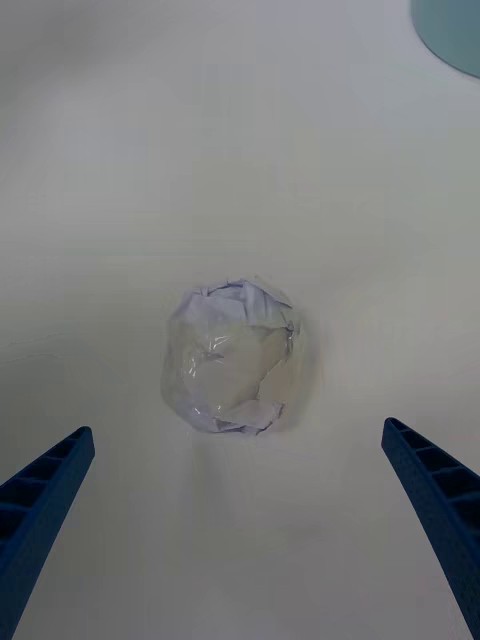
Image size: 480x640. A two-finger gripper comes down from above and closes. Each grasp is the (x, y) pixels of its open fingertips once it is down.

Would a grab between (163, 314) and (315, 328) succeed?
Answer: Yes

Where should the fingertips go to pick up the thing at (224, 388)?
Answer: [[150, 398], [311, 321]]

